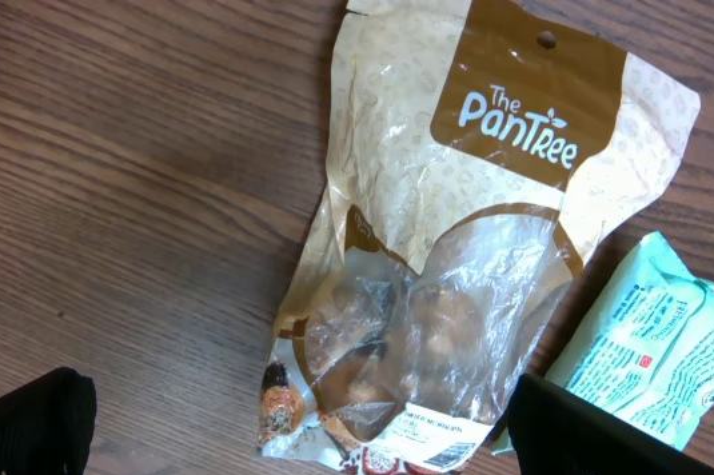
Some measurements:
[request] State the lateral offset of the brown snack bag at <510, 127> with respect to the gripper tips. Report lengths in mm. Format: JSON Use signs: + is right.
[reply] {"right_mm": 80}
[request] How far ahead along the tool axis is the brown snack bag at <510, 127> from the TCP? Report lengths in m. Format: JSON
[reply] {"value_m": 0.090}
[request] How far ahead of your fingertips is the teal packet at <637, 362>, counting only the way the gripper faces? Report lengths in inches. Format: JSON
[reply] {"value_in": 3.0}
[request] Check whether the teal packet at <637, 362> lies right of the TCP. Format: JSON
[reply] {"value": true}
